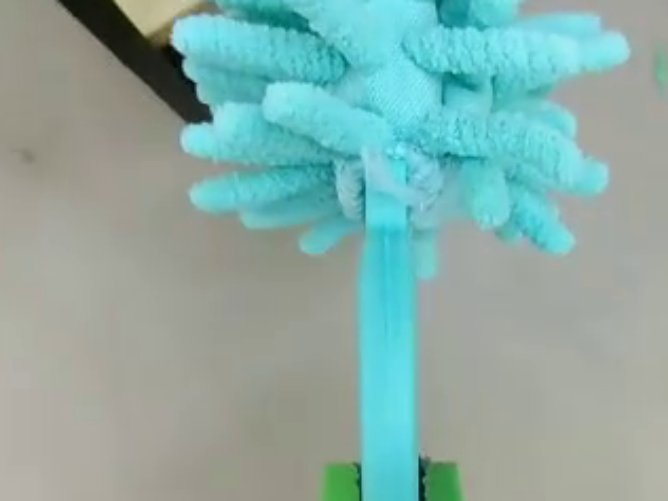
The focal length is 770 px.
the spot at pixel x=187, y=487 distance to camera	39.2 cm
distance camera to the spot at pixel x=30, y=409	39.5 cm
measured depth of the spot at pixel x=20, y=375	39.5 cm
